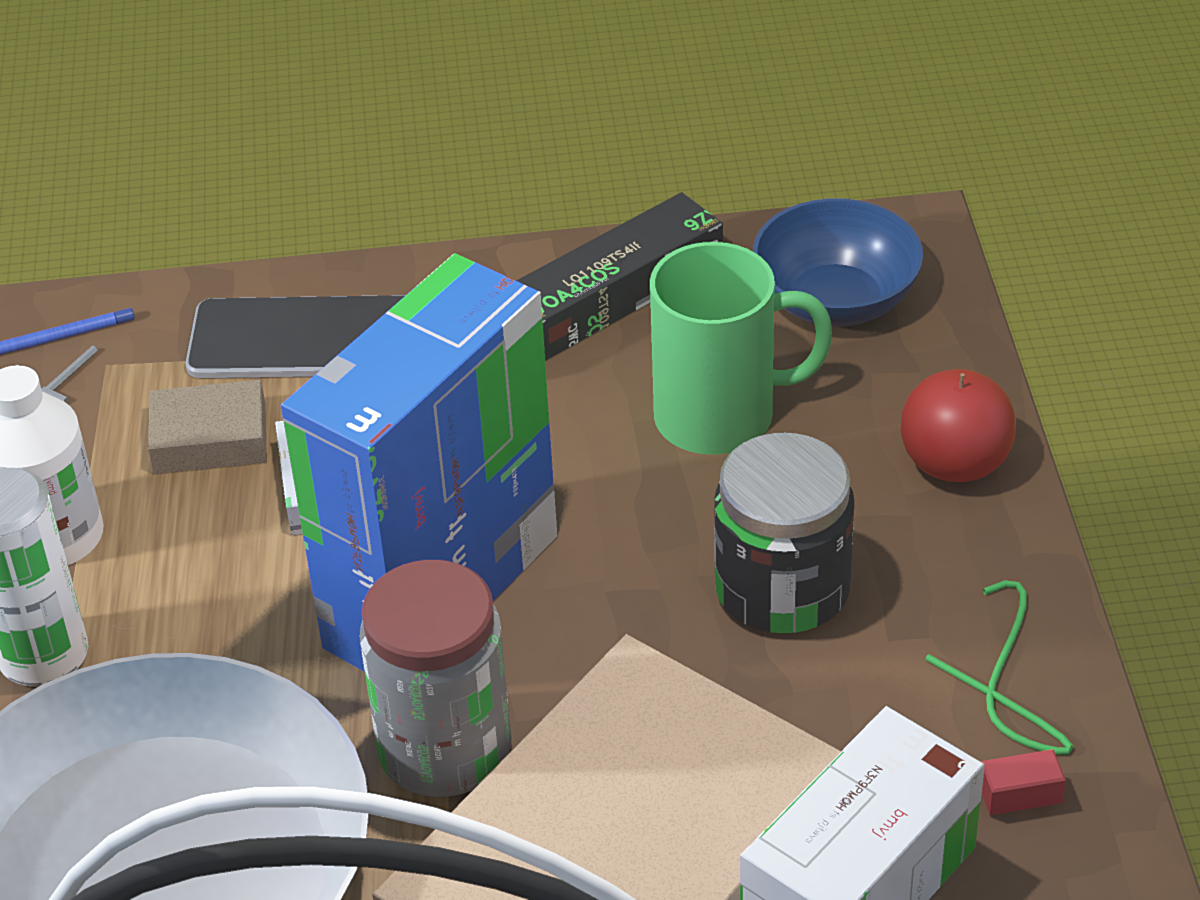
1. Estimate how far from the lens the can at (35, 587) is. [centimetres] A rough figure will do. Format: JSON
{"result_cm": 141}
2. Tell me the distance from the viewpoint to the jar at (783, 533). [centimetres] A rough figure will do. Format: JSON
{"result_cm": 142}
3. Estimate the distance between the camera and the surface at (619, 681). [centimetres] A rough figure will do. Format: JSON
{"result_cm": 143}
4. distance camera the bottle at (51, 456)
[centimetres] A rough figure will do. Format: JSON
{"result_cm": 148}
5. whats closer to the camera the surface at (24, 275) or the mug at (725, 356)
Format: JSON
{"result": "mug at (725, 356)"}
